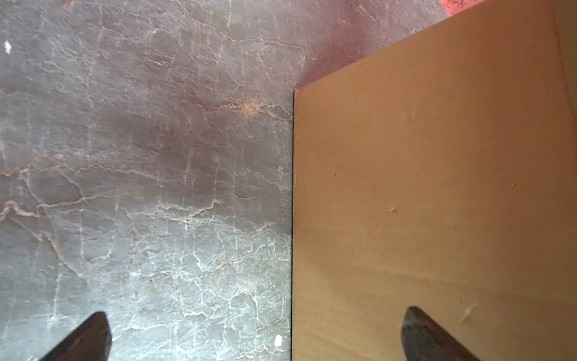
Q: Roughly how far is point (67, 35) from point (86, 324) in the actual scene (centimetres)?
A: 14.0 cm
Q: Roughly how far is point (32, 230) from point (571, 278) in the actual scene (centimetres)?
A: 22.5 cm
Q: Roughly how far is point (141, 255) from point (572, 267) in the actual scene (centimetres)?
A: 19.2 cm
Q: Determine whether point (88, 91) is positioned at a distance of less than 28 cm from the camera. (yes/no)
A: yes
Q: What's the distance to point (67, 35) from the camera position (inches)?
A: 5.6 in
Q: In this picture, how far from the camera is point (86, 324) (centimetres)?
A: 8.4 cm
